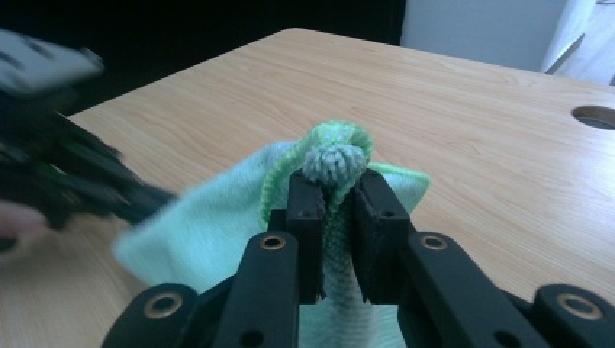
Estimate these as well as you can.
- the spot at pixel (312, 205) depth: 8.4 cm.
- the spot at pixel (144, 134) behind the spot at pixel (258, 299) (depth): 33.5 cm.
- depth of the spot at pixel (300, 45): 58.1 cm.
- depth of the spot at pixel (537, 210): 24.4 cm.
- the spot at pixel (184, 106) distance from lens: 43.8 cm.
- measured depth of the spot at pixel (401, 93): 40.8 cm.
